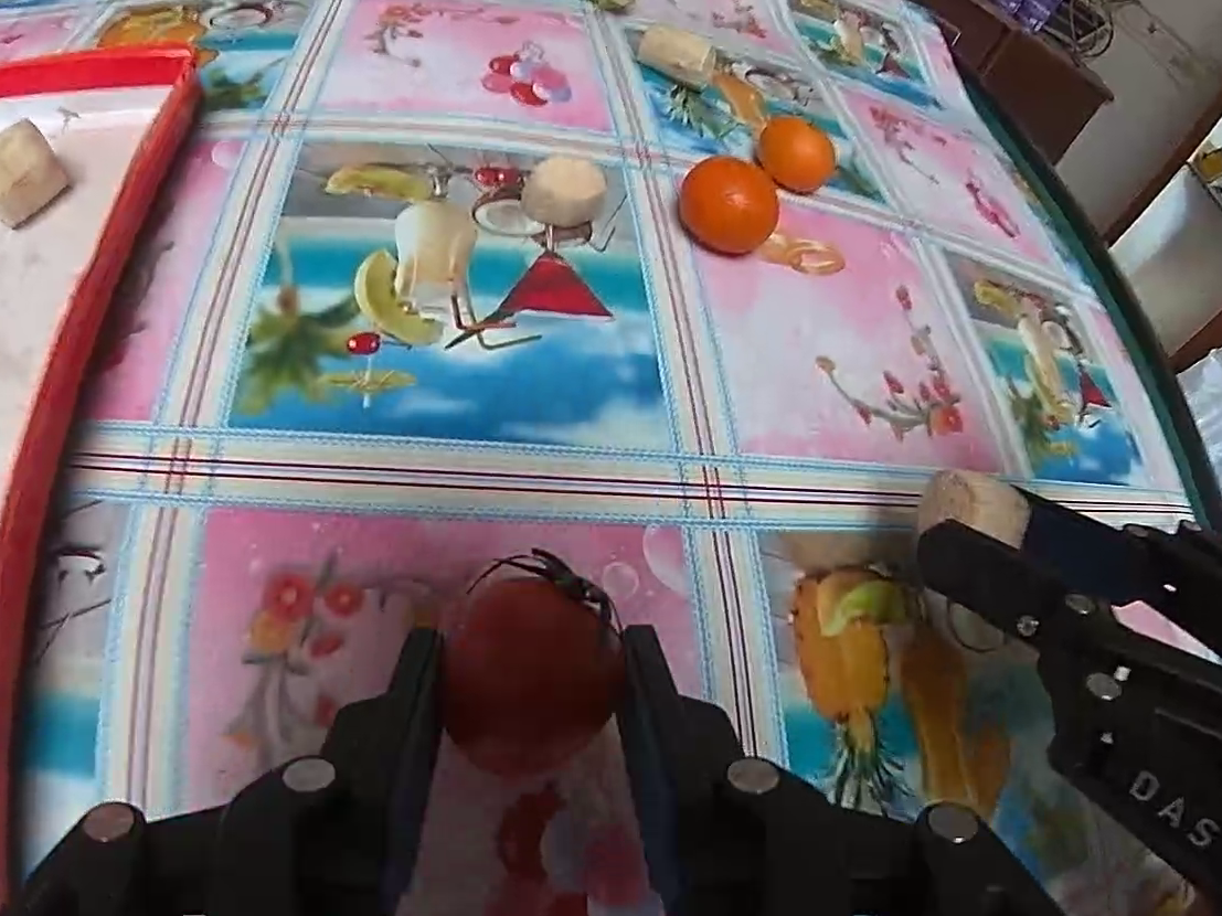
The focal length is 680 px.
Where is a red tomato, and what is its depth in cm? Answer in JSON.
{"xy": [533, 669], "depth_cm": 9.9}
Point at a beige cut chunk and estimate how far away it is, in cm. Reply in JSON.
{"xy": [18, 171], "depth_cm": 15.7}
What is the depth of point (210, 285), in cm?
18.2
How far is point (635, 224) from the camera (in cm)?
22.6
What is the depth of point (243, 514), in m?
0.153
